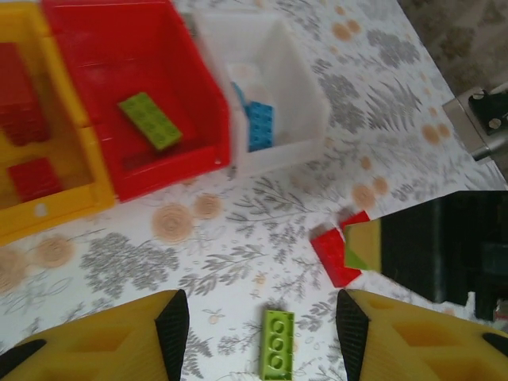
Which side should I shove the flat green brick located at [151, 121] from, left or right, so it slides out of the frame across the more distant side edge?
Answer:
Left
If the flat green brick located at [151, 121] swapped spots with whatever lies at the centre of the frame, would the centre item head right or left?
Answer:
Left
